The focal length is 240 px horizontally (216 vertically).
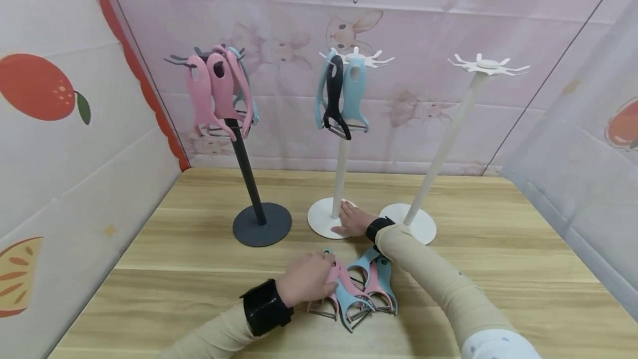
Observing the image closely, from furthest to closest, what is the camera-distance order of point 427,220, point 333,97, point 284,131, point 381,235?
point 284,131, point 427,220, point 381,235, point 333,97

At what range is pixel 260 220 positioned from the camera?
56.6 centimetres

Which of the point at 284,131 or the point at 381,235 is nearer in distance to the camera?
the point at 381,235

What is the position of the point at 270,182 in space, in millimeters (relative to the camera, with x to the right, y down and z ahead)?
(-153, 9, 701)

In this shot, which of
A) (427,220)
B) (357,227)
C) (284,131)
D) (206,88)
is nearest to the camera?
(206,88)

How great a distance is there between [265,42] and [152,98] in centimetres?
31.1

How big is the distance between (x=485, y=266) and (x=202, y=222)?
0.639 meters

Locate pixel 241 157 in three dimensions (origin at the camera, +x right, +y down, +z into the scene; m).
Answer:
(-0.144, -0.044, 0.423)

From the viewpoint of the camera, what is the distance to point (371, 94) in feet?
1.976

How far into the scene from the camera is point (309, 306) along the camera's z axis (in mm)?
433

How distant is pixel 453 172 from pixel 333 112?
56.7 centimetres

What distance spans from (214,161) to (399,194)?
556 mm

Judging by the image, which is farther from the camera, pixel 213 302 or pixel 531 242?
pixel 531 242

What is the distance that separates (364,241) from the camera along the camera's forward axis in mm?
551

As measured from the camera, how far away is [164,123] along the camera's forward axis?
24.35 inches

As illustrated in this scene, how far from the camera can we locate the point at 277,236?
1.823ft

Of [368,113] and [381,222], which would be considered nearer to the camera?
[381,222]

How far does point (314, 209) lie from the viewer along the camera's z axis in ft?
1.996

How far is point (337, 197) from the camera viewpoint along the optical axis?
0.542m

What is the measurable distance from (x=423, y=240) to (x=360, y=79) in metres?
0.426

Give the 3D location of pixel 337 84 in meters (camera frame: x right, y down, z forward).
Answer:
(0.019, -0.142, 0.322)

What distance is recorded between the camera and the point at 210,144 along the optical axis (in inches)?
27.16

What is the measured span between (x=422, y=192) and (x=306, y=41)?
1.419ft
